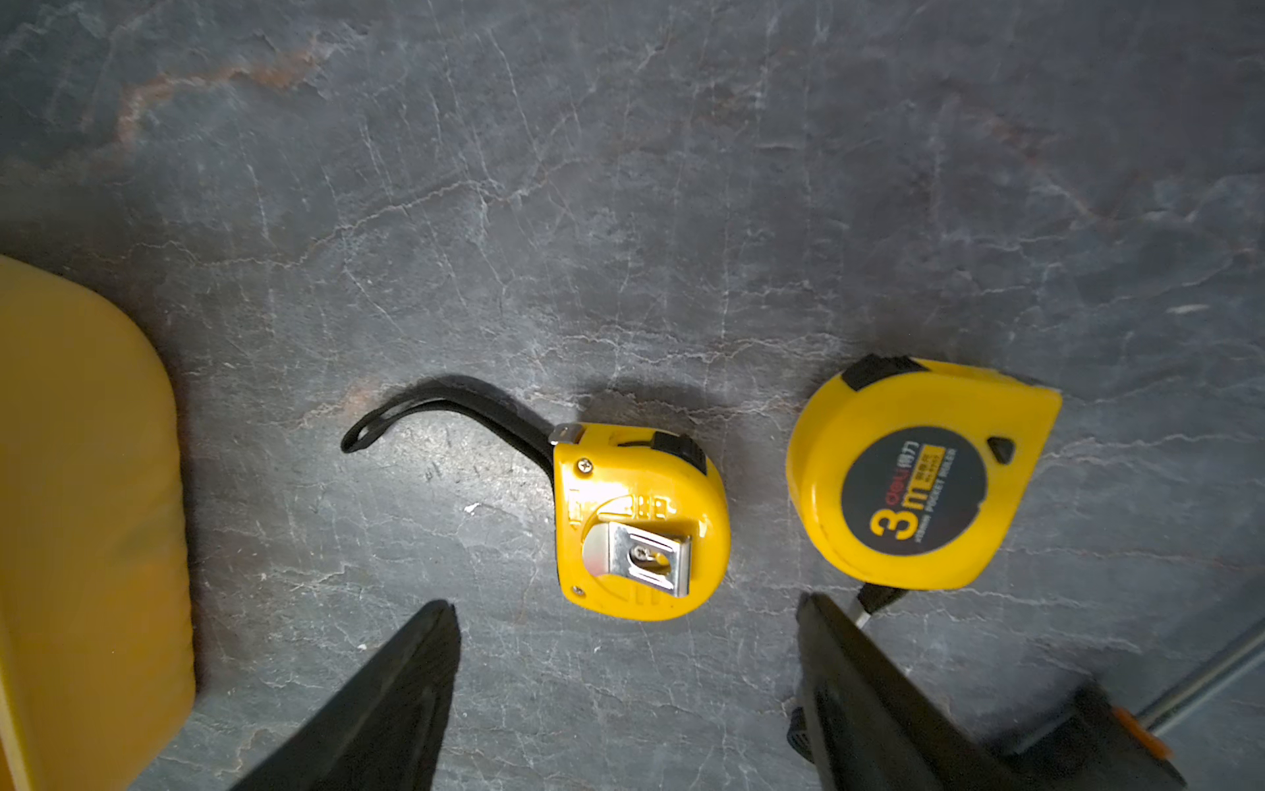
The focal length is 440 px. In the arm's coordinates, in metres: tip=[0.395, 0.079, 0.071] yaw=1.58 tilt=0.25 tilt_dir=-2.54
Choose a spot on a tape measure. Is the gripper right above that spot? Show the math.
Tape measure: pixel (916, 438)
Where the gripper would land: (645, 533)
Gap right in the image ≈ 0.068 m
Gap up in the image ≈ 0.033 m
Image right, in the arm's axes = (cos(yaw), sin(yaw)) = (cos(1.58), sin(1.58)) = (-0.009, 1.000)
Image up, in the arm's axes = (-sin(yaw), cos(yaw)) = (-1.000, -0.009)
Move = gap right × image right + gap up × image up = 0.068 × (-0.009, 1.000) + 0.033 × (-1.000, -0.009) = (-0.034, 0.068) m
New position = tip + move = (0.395, 0.079) + (-0.034, 0.068) = (0.361, 0.147) m
Distance to move = √((-0.034)² + 0.068²) = 0.076 m
Lined up (within 0.02 m)? 0.076 ≥ 0.02, so no
